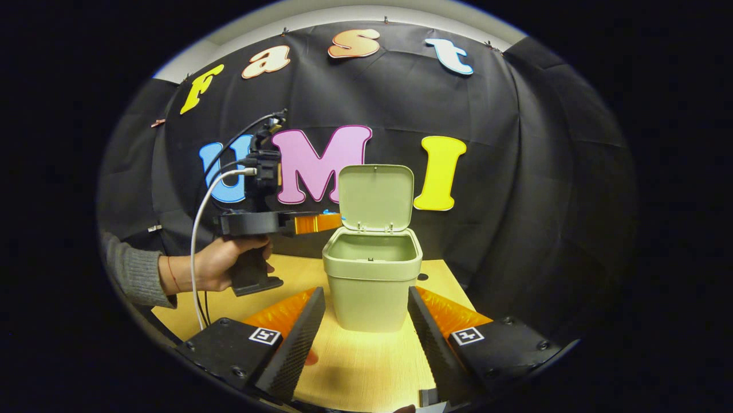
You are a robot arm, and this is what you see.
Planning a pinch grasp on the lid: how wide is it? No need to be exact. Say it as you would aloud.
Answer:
nineteen centimetres
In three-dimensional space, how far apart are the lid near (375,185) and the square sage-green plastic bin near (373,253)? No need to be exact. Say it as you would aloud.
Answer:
twenty-four centimetres
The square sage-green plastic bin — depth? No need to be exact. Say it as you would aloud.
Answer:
fifty-six centimetres
